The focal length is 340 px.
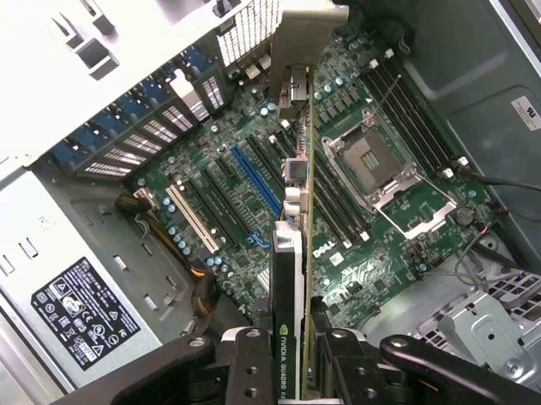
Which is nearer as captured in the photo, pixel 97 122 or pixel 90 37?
pixel 97 122

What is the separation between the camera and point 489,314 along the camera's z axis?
304mm

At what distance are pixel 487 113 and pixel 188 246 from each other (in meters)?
0.328

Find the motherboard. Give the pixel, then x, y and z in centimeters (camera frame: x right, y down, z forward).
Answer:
[399, 246], at (14.6, 5.0, 38.3)

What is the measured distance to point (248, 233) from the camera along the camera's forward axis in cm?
37.0

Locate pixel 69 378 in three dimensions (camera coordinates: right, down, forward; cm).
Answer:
(-14.1, 12.3, 23.2)

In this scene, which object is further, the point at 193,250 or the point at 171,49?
the point at 193,250

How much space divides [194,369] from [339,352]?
4.2cm

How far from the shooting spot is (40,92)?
0.390 m

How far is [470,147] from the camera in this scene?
0.367m

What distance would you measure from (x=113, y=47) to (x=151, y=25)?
51 millimetres

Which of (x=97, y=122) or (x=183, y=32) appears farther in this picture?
(x=97, y=122)

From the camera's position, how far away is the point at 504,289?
0.377 meters

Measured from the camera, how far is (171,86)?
0.874 ft

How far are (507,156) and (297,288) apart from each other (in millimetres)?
301

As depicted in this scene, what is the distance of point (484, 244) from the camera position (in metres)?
0.399

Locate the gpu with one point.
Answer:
(298, 181)

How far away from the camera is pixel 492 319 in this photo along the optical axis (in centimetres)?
30.5

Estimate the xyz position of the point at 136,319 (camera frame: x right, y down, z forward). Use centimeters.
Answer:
(-9.3, 8.2, 23.3)
